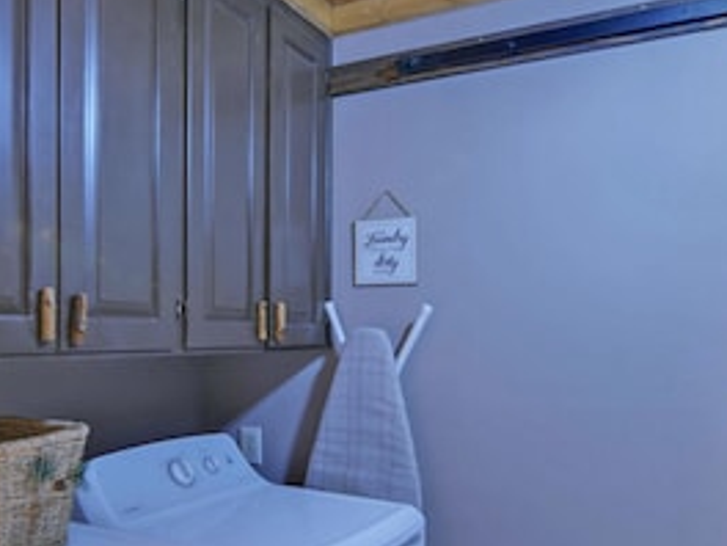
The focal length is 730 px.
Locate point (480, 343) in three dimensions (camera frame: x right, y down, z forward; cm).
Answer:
(31, 21, 207)

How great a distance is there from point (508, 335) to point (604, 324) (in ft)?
0.80

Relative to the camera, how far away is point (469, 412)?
2067 mm

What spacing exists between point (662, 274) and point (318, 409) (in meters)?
1.04

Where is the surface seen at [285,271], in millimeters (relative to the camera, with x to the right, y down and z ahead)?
(-229, 4, 2015)

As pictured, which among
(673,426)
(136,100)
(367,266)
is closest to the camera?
(136,100)

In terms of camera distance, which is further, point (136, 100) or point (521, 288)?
point (521, 288)

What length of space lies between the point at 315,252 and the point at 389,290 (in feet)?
0.82

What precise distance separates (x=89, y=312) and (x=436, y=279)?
3.57ft

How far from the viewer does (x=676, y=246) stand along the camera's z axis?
1.90m

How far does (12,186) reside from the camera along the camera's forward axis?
118 centimetres

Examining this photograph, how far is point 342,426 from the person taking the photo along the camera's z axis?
211 centimetres

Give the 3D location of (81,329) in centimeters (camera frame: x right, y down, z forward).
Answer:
(-53, 11, 129)

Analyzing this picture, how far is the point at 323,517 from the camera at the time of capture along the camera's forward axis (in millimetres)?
1691

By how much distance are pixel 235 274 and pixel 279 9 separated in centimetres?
75

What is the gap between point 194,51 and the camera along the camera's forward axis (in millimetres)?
1682

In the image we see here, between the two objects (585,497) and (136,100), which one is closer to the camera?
(136,100)

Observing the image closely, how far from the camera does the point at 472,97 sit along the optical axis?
2.15 meters

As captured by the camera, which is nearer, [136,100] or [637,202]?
[136,100]

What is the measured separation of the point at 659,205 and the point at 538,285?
13.5 inches

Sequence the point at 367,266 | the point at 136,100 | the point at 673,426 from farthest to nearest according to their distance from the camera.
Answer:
the point at 367,266 > the point at 673,426 > the point at 136,100

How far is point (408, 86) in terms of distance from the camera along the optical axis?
2.23 meters

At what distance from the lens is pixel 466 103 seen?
2155mm
